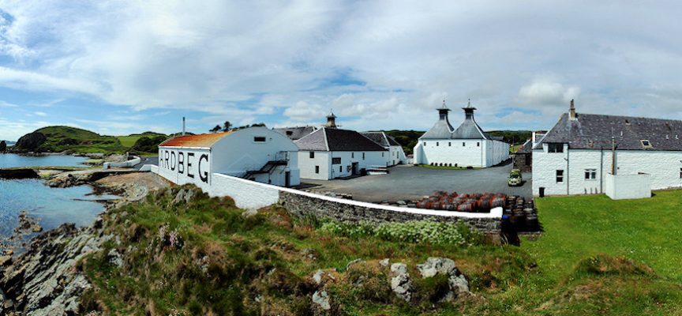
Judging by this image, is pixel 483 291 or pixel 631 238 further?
pixel 631 238

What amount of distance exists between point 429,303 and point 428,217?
4.76m

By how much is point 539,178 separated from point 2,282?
33281mm

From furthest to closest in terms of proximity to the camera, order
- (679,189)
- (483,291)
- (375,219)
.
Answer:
(679,189) → (375,219) → (483,291)

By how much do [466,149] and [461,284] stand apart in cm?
5175

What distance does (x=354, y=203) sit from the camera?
1590 centimetres

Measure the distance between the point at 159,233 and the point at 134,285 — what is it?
286 centimetres

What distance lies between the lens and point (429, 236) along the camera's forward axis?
13.1 meters

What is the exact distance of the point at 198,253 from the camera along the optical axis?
13664 millimetres

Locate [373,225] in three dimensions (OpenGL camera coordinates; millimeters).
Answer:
(1323, -2726, -14859)

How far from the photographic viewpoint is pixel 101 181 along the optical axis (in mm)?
47594

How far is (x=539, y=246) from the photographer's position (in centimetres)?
1484

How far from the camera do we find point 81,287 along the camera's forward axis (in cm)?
1525

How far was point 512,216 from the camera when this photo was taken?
55.4ft

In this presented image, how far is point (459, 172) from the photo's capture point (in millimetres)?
49281

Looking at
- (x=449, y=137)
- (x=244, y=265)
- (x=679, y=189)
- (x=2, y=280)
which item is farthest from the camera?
(x=449, y=137)

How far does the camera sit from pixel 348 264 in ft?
37.4

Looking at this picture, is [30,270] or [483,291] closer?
[483,291]

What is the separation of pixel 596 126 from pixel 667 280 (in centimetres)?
2191

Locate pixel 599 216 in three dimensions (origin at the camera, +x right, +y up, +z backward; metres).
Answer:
(13.86, -3.15, -19.72)

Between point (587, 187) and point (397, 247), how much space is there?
69.8ft

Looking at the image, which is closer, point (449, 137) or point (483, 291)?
point (483, 291)

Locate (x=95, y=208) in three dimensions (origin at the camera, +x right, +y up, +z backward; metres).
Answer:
(-21.19, -4.33, -31.80)
